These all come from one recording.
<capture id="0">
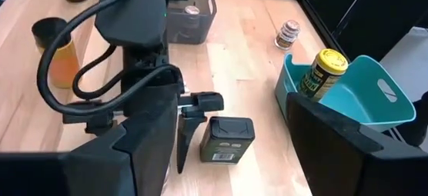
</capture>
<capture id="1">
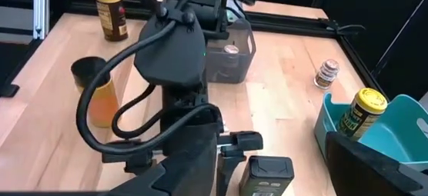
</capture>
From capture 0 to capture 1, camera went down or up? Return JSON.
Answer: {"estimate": "up"}
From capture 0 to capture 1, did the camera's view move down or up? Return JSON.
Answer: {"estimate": "up"}
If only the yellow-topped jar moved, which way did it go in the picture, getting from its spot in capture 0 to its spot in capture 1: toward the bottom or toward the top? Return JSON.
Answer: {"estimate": "toward the bottom"}
